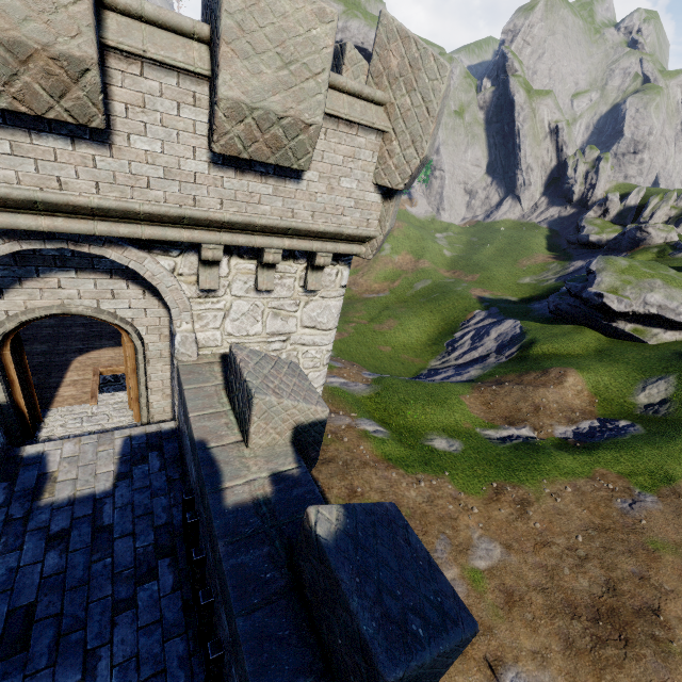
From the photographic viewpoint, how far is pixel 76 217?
4398mm

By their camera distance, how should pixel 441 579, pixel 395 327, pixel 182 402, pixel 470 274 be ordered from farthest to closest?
1. pixel 470 274
2. pixel 395 327
3. pixel 182 402
4. pixel 441 579

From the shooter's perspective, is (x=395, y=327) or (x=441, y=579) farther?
(x=395, y=327)

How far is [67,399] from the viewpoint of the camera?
773 centimetres

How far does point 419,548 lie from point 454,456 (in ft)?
70.4

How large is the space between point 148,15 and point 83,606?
7012mm

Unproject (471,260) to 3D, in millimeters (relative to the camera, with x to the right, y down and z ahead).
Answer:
(25864, -15941, 67562)

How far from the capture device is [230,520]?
12.8 ft

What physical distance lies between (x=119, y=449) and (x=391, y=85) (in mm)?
7829

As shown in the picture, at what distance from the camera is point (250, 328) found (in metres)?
6.85

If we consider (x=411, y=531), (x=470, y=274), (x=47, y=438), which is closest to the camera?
(x=411, y=531)

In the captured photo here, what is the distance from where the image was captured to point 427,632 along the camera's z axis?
2670 millimetres

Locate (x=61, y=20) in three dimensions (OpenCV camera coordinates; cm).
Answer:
(-256, -293, 312)

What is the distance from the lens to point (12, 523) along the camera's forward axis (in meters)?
4.93

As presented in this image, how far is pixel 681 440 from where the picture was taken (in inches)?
887

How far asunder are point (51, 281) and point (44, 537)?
3.83m

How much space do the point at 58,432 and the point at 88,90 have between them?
6443 millimetres

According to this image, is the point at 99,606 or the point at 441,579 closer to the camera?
the point at 441,579

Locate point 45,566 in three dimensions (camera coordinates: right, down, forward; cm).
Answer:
(-396, 302, 457)

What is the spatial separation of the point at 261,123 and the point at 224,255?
7.37ft

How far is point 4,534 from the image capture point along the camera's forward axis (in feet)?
15.7

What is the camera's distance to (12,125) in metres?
3.65

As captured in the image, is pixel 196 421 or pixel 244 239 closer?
pixel 196 421
